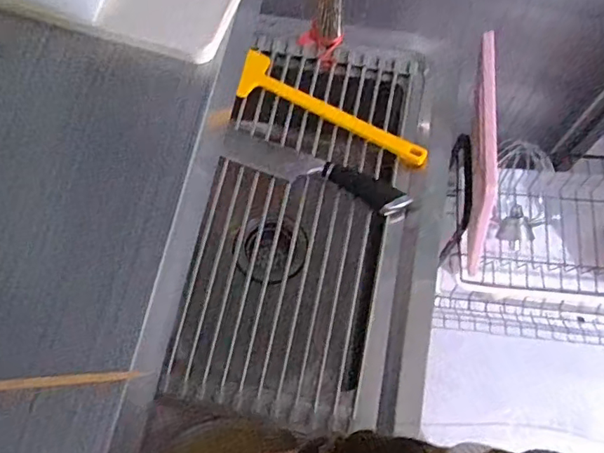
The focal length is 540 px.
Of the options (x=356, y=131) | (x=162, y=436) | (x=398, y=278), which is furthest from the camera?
(x=356, y=131)

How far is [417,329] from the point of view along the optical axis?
586 millimetres

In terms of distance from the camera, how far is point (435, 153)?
66.6 centimetres

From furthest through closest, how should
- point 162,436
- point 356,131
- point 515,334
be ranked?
point 515,334 → point 356,131 → point 162,436

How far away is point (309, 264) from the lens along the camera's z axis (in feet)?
2.021

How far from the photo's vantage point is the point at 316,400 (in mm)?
563

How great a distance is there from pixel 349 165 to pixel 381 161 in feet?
0.123

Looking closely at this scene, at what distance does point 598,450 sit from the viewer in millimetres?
1242

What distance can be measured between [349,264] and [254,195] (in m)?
0.137

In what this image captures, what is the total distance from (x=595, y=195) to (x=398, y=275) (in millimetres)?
506

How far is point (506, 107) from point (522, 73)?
69 millimetres

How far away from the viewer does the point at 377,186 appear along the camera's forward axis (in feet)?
2.103

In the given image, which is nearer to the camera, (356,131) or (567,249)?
(356,131)

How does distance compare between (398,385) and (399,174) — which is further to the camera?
(399,174)

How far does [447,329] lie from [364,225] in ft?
2.326

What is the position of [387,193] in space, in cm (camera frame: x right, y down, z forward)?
(9.9, -3.8, 63.6)

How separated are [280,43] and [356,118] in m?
0.156

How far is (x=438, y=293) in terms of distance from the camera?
1.114m

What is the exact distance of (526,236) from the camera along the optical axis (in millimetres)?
897

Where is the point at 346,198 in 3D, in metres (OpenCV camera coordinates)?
(0.052, -0.033, 0.633)

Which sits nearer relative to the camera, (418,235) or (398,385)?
(398,385)

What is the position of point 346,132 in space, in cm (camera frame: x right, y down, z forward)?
(5.5, -11.5, 66.8)

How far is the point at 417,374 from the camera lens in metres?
0.573
